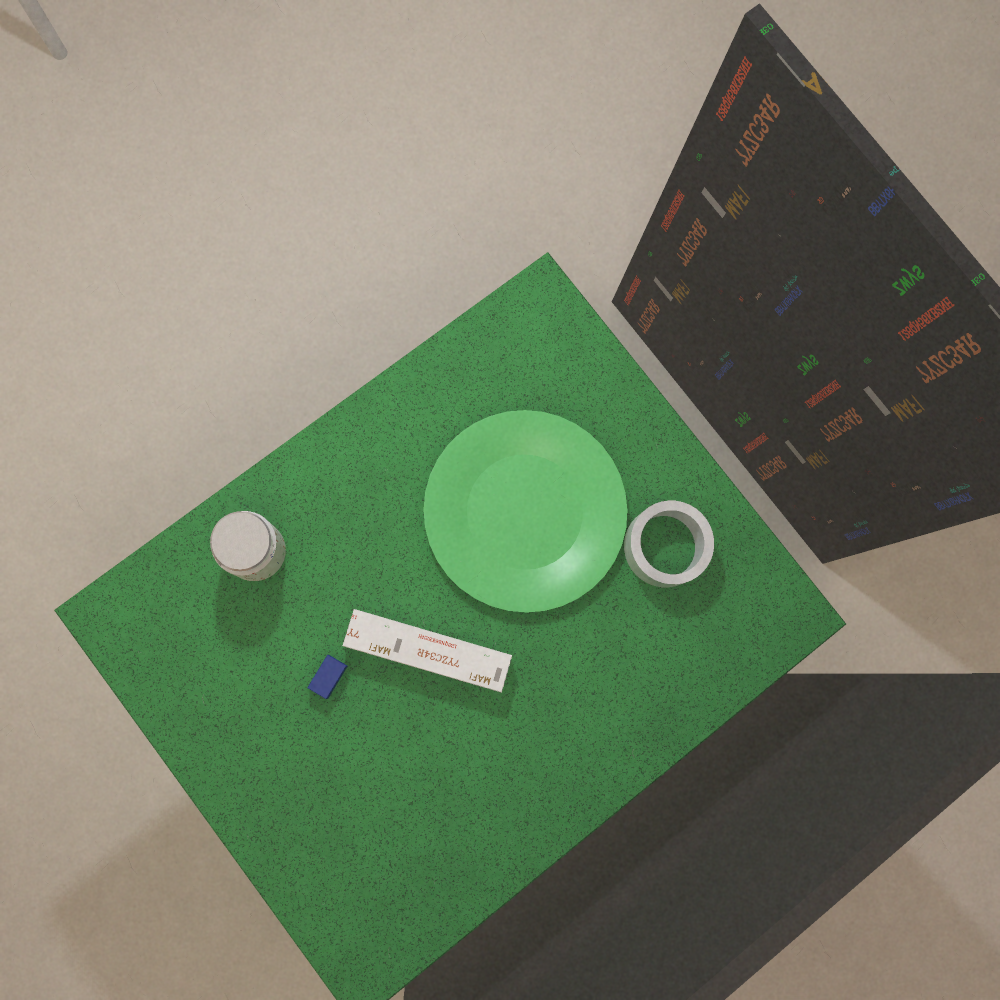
distance camera to the spot at pixel <755, 759>: 1.46 m
the block at pixel <327, 677> depth: 1.29 m
the box at pixel <427, 650> distance to camera: 1.29 m
range to the jar at pixel <247, 546>: 1.23 m
Euclidean distance the jar at pixel <247, 546> to the block at pixel <327, 677>: 0.18 m
the spot at pixel <466, 853> range from camera: 1.30 m
